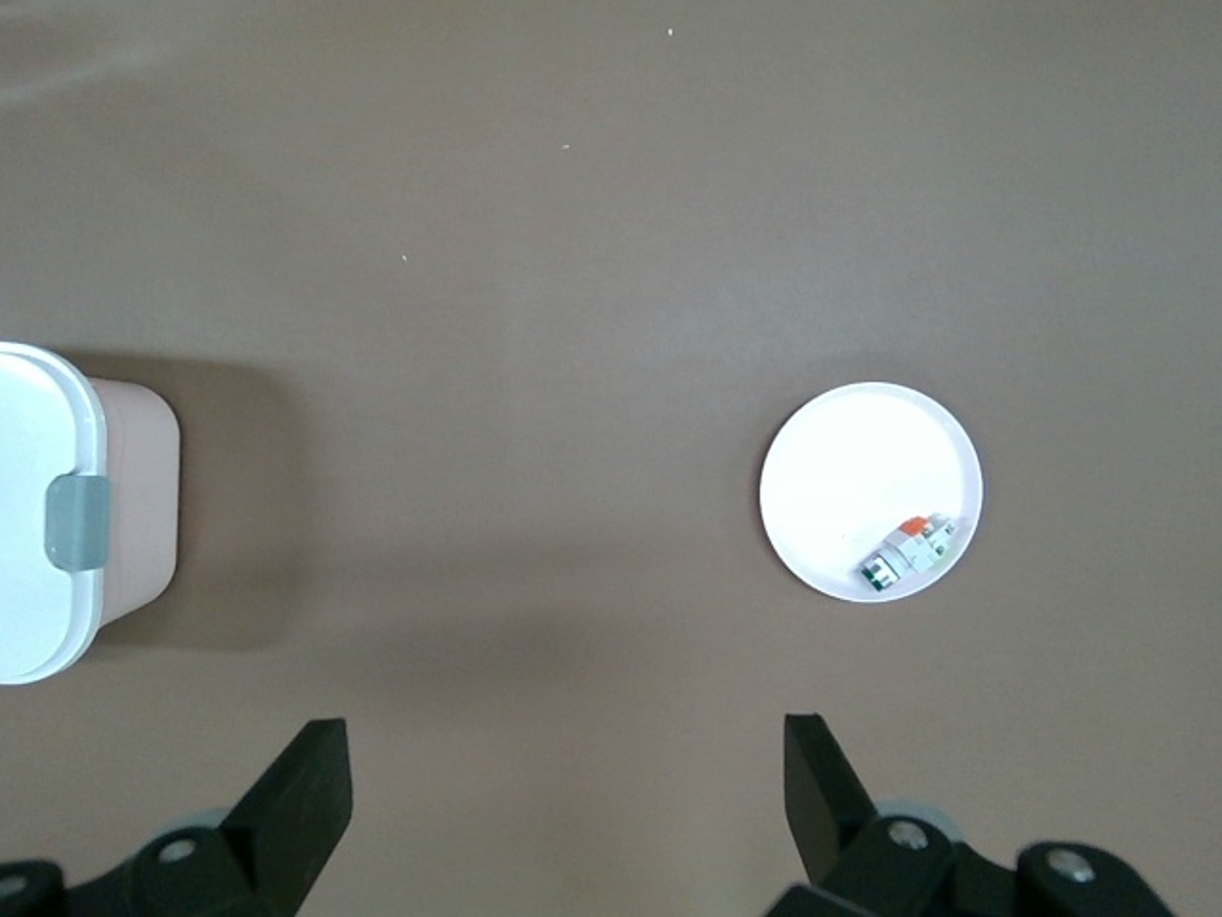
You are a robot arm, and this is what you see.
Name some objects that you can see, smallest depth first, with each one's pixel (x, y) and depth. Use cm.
white plastic container: [90, 469]; 50.5 cm
small toy vehicle: [919, 543]; 59.8 cm
white round plate: [856, 461]; 62.9 cm

